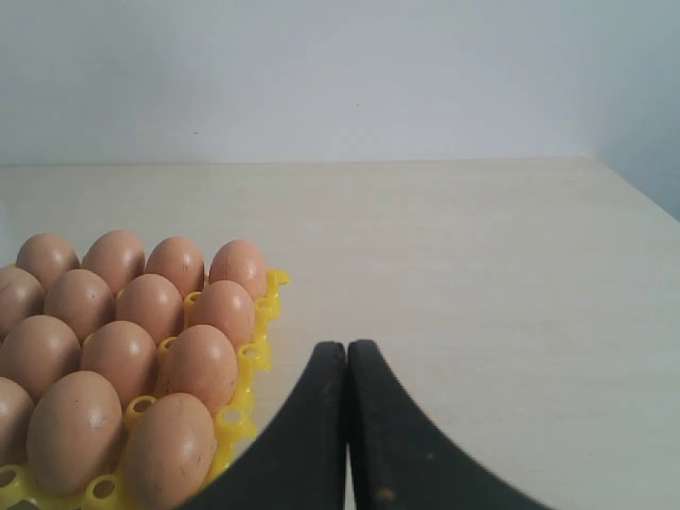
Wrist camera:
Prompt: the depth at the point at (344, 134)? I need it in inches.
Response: 26.9 inches.

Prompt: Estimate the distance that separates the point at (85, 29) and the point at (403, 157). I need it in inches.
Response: 16.1 inches.

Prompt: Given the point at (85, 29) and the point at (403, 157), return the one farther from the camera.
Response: The point at (403, 157).

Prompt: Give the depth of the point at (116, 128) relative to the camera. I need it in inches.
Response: 25.9 inches.

